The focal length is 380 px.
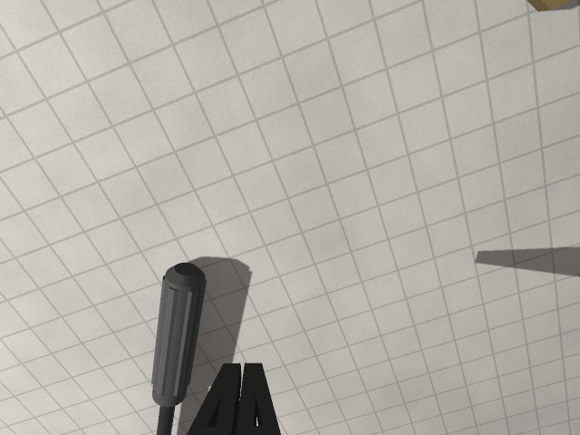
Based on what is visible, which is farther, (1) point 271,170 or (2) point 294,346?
(2) point 294,346

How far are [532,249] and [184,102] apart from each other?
150mm

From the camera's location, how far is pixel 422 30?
4.92 inches

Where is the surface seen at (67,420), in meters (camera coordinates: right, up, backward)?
(-0.111, -0.102, -0.192)

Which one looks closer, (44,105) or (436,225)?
(44,105)

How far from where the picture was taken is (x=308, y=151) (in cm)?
14.0

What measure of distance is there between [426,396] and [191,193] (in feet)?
0.503

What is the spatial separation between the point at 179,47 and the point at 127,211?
0.063m

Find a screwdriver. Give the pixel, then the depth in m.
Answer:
[176, 339], 0.154 m

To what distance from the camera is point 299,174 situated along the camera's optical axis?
14.4 centimetres

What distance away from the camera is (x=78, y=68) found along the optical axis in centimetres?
12.6

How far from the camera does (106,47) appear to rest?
124 millimetres

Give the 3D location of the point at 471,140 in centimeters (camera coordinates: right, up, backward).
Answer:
(6.6, 2.8, -14.1)

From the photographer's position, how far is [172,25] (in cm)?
12.2

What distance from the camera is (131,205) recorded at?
0.480 ft

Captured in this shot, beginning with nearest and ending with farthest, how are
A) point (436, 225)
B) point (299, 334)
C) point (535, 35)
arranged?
point (535, 35), point (436, 225), point (299, 334)

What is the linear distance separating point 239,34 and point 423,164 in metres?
0.079

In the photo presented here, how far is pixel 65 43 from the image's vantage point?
123 millimetres
